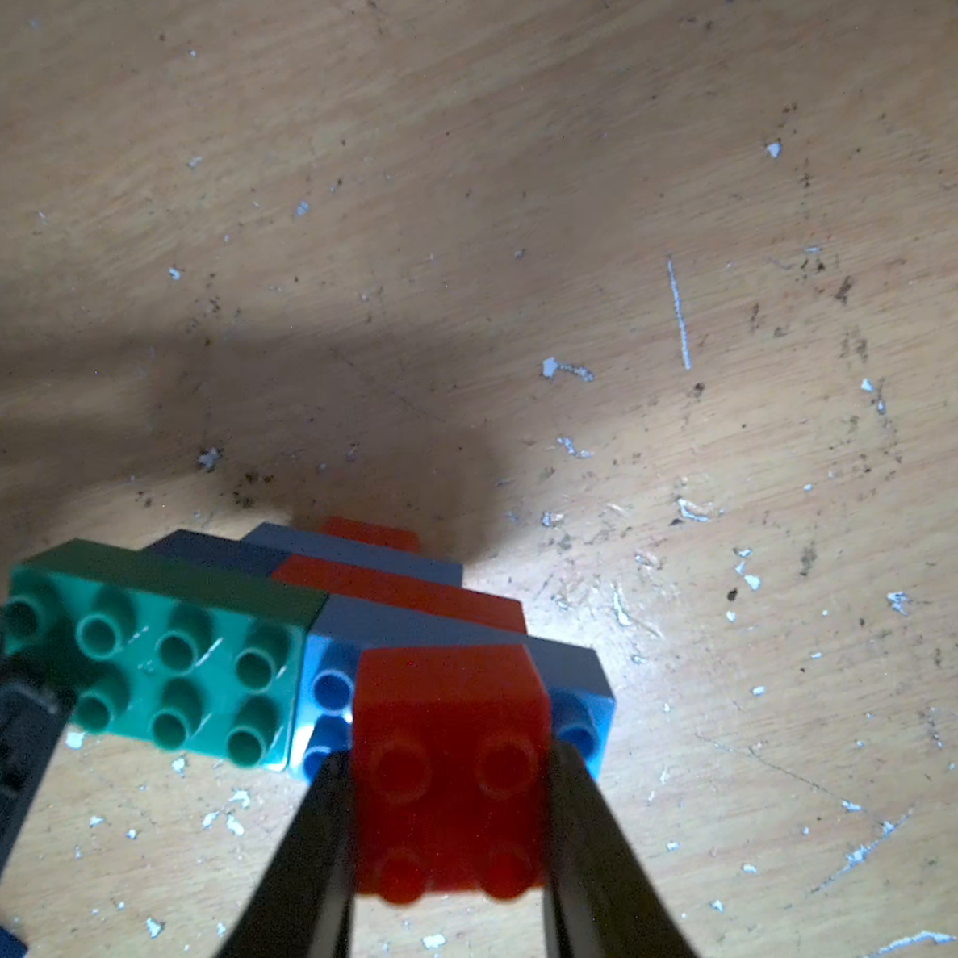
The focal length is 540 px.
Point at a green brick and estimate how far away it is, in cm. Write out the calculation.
Pixel: (175, 643)
Opposite edges: (1, 614), (297, 682)
Size in pixels = √((297 - 1)² + (682 - 614)²) = 304 px
Physical size ≈ 6.2 cm
Distance = focal length · physical size / size in pixels = 540 · 6.2 / 304 = 11.0 cm
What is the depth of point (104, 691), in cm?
10.9
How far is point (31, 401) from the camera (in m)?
0.186
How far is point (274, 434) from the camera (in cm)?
18.1
